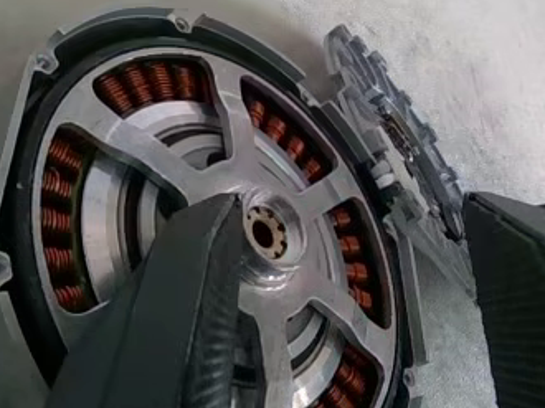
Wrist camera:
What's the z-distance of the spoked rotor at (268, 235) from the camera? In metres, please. 0.130 m
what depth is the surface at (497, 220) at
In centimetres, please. 8.9 cm
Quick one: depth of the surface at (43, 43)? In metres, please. 0.120 m
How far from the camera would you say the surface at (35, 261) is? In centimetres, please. 9.6 cm
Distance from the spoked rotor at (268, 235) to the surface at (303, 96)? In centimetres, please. 4.8 cm
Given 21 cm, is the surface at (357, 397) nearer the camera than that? yep
